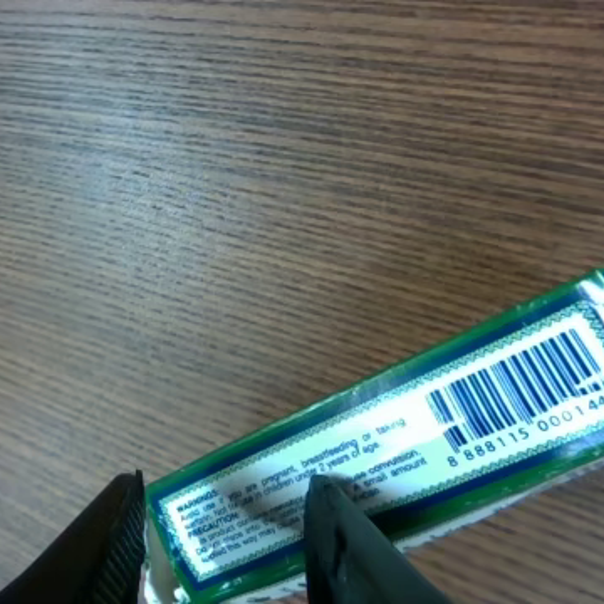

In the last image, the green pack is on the right.
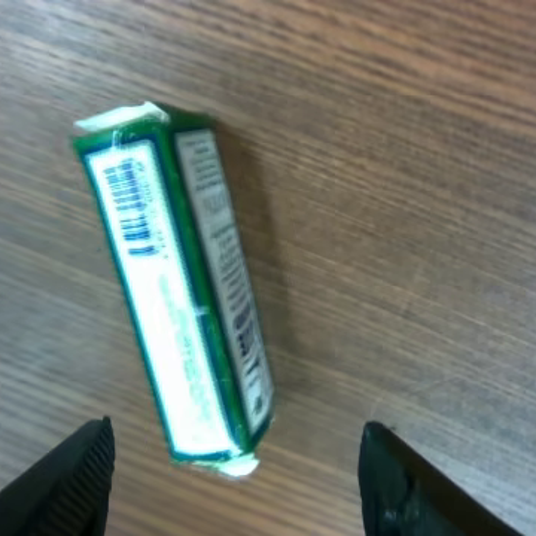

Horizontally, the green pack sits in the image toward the left.
